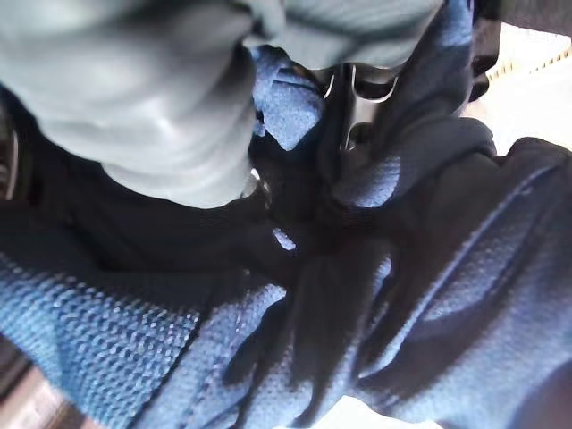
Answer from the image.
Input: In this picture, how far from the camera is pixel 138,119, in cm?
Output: 6.1 cm.
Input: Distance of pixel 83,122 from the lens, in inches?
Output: 2.5 in.
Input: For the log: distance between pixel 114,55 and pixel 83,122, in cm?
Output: 2.2 cm.
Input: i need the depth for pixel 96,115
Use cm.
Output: 6.0 cm.
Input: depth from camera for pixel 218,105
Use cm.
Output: 6.6 cm.
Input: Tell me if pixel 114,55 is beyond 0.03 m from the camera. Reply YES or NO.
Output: YES.
